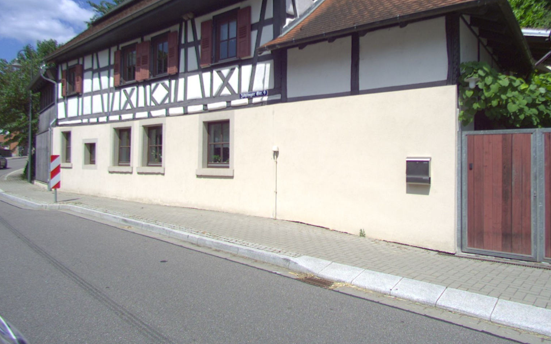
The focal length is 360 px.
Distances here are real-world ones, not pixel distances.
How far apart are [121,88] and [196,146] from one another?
4414 mm

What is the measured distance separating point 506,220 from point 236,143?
18.6 feet

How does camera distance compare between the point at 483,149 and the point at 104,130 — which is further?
the point at 104,130

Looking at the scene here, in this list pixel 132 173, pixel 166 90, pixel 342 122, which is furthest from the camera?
pixel 132 173

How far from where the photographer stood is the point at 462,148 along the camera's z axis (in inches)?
219

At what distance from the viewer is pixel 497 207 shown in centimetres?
532

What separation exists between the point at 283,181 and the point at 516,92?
452 cm

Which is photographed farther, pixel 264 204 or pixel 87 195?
pixel 87 195

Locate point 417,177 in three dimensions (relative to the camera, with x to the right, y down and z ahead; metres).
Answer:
(2.34, 0.09, 5.82)

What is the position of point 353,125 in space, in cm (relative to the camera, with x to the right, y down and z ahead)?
(147, -85, 664)

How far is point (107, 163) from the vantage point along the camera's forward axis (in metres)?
12.3

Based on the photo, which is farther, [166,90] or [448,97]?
[166,90]

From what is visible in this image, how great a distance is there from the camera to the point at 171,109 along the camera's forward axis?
1045cm

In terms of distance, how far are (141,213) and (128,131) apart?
399 cm

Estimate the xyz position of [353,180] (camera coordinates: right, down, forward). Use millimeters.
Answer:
(1470, 145, 6669)

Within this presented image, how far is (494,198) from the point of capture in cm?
534

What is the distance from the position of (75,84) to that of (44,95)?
569cm

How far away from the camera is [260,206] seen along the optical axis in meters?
8.14

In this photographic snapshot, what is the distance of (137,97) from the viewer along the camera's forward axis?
11556mm

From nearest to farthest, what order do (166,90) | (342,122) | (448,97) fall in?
(448,97)
(342,122)
(166,90)

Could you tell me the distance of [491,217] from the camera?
540 cm

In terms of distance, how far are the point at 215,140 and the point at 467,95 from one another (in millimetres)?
6345

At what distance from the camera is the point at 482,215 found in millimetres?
5463
